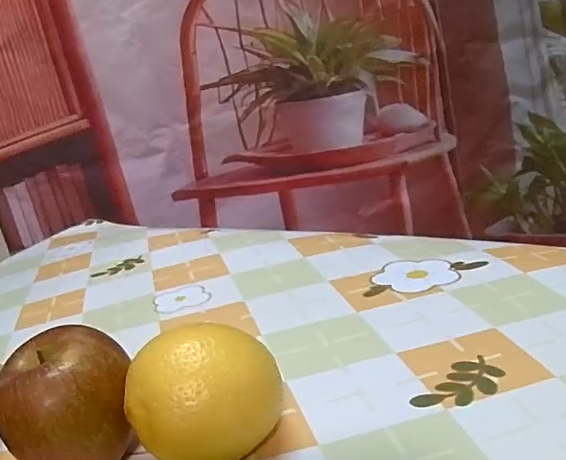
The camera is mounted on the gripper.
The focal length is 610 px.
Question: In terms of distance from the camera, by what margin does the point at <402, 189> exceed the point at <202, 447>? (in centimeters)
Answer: 78.1 centimeters

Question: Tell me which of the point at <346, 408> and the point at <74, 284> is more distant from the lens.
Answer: the point at <74, 284>

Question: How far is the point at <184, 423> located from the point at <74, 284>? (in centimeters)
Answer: 31.9 centimeters

